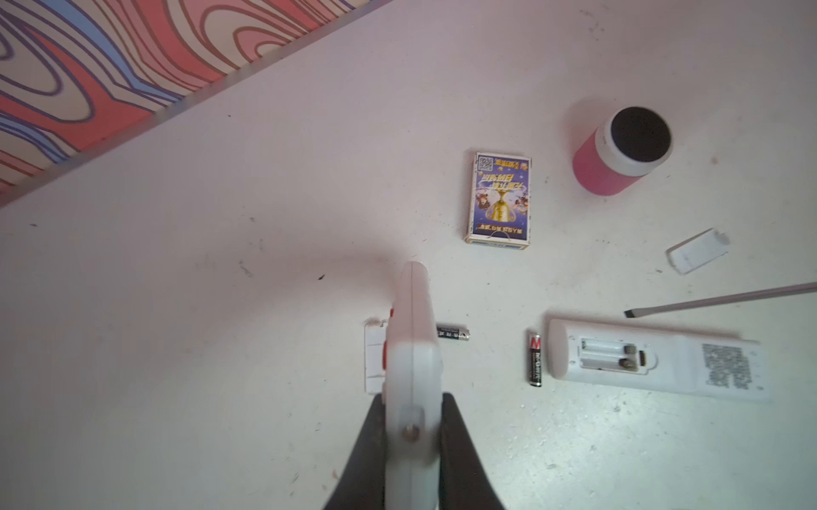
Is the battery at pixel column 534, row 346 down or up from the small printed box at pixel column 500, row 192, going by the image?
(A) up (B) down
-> B
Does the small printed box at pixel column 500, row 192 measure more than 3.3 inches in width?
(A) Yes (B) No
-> B
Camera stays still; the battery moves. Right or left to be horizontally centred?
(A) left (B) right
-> A
